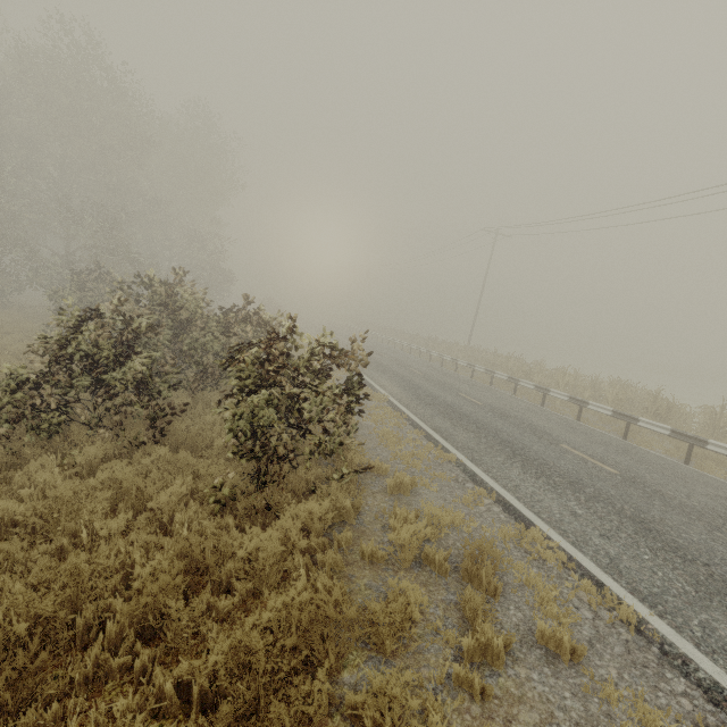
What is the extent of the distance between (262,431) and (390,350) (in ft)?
84.9

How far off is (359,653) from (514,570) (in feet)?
8.21

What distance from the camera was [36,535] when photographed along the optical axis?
4.44m

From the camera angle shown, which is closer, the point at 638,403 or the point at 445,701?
the point at 445,701

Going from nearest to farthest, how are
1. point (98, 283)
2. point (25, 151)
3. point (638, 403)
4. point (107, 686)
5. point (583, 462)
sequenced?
point (107, 686)
point (583, 462)
point (98, 283)
point (638, 403)
point (25, 151)

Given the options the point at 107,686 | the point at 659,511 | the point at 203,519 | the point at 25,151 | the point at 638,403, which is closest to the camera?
the point at 107,686

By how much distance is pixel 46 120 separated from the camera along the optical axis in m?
22.3

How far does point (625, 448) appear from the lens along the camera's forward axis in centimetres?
1120

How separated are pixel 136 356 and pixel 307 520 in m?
4.79

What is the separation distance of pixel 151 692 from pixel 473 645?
9.40 feet

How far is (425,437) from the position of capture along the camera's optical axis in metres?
10.1

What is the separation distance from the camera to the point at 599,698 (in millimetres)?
3420

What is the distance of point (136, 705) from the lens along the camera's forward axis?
2869mm

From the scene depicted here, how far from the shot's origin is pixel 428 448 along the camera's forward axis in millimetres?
9086

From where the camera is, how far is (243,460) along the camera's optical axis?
5.25 meters

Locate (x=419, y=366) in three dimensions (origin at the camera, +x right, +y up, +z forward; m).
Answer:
(3.59, -0.18, 23.19)

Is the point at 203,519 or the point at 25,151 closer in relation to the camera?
the point at 203,519

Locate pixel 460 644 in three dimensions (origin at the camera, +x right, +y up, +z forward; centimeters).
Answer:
(101, -293, 379)

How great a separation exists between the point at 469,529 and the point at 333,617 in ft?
10.3

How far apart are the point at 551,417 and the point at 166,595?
13866mm

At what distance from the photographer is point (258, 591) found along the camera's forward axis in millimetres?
4348

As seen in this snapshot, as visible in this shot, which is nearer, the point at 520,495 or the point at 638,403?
the point at 520,495

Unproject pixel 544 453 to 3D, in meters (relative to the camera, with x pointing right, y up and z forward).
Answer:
(4.69, -2.34, 9.41)
